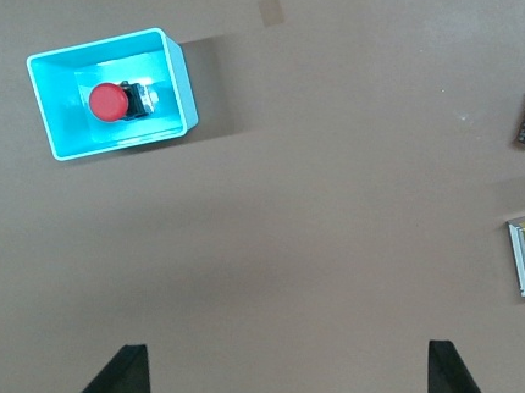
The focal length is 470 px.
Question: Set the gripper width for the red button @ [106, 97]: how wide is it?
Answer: 3.7 centimeters

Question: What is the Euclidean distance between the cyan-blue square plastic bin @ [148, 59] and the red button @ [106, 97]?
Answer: 8.7 centimeters

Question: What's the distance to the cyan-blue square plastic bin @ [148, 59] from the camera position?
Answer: 53.3 centimeters

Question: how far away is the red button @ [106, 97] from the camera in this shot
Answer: 46.6 centimeters

